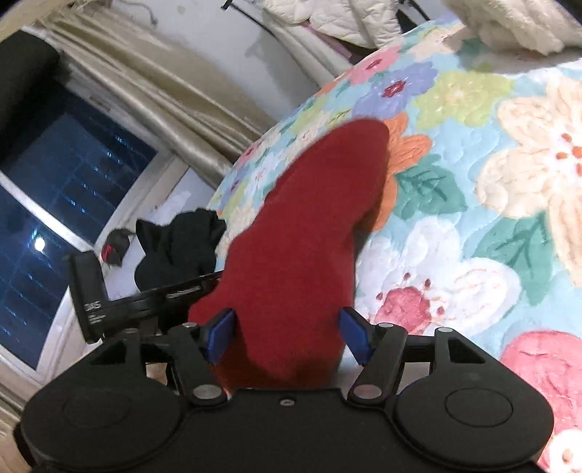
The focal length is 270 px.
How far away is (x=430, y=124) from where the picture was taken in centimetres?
21.7

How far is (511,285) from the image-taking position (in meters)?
0.104

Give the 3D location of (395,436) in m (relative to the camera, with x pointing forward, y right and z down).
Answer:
(0.042, 0.022, 0.037)

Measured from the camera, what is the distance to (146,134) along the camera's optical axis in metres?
1.238

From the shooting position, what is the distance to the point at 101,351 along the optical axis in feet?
0.228

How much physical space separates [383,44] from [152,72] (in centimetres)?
110.4

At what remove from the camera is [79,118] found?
121.2 centimetres

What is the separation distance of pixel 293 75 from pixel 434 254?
4.788ft

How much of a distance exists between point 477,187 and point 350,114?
29.5 centimetres

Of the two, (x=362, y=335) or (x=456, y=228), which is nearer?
(x=362, y=335)

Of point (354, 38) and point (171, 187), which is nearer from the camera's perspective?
point (354, 38)

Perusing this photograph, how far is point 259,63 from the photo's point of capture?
1244 mm

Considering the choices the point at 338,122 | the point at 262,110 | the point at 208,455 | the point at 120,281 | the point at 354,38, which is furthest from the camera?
the point at 262,110

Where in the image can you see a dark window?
(65, 189)

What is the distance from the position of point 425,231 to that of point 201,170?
124.1 cm

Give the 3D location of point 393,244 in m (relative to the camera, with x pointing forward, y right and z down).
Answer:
(0.188, 0.078, -0.006)

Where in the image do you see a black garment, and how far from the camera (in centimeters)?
(181, 247), 52.7 centimeters

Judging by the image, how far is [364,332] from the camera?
0.099 meters

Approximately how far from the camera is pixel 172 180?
129.4cm
